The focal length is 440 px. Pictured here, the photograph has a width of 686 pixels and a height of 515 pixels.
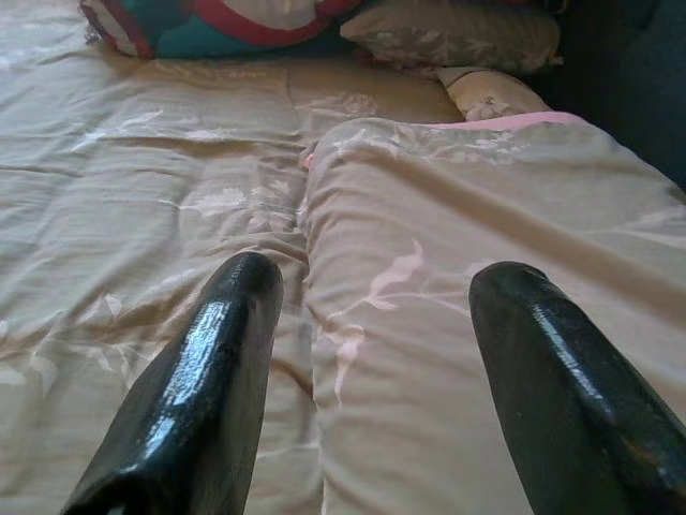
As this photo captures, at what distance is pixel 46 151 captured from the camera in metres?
0.553

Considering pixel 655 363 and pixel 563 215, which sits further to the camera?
pixel 563 215

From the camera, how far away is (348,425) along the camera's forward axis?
25.2cm

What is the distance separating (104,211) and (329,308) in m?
0.320

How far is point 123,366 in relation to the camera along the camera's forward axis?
35.0 centimetres

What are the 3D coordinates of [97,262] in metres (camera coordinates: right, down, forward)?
(-0.249, 0.004, 0.427)

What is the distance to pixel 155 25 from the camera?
0.731 m

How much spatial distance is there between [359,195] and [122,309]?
0.238m

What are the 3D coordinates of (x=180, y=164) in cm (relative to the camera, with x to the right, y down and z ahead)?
(-22.2, -12.5, 57.3)

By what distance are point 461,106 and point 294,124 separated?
0.284 metres

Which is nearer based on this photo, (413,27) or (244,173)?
(244,173)

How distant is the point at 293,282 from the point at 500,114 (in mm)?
457

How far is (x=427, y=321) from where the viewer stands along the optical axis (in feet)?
0.936

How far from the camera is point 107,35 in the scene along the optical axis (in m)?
0.754

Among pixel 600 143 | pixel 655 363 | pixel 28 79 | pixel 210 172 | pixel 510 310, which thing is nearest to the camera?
pixel 510 310

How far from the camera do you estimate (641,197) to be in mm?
393

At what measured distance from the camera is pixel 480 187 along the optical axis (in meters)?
0.396

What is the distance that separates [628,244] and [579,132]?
19.2 centimetres

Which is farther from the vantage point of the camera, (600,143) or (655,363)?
(600,143)

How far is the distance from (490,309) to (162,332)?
0.348 m

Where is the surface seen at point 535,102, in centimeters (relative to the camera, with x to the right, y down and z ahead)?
(32.1, -26.7, 73.6)

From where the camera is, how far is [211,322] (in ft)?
0.226

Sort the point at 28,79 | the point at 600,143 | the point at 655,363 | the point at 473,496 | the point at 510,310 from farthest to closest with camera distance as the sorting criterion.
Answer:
the point at 28,79 → the point at 600,143 → the point at 655,363 → the point at 473,496 → the point at 510,310
